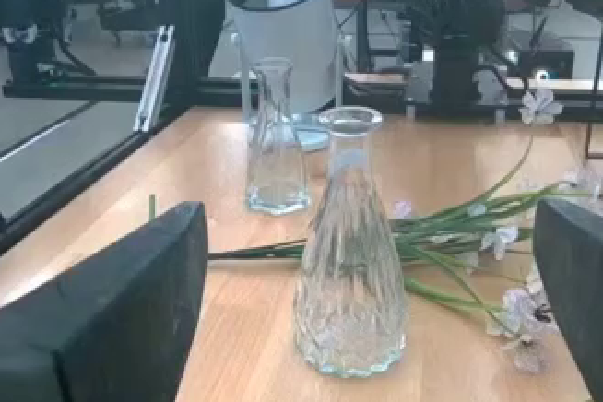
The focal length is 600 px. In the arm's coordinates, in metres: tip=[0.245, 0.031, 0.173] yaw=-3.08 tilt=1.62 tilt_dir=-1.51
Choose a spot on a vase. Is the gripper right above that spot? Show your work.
Vase: at (349, 294)
Where the gripper would land: below the image
Gap right in the image ≈ 0.005 m
Gap up in the image ≈ 0.180 m
Image right, in the arm's axes = (cos(yaw), sin(yaw)) = (cos(-3.08), sin(-3.08)) = (-0.998, -0.062)
Image up, in the arm's axes = (-sin(yaw), cos(yaw)) = (0.062, -0.998)
Move = gap right · image right + gap up · image up = 0.005 · (-0.998, -0.062) + 0.180 · (0.062, -0.998) = (0.006, -0.180) m
Target = tip + move = (0.245, 0.031) + (0.006, -0.180) = (0.251, -0.149) m
Length of the move = √(0.006² + (-0.180)²) = 0.180 m
Lined up (within 0.02 m)? 0.180 ≥ 0.02, so no
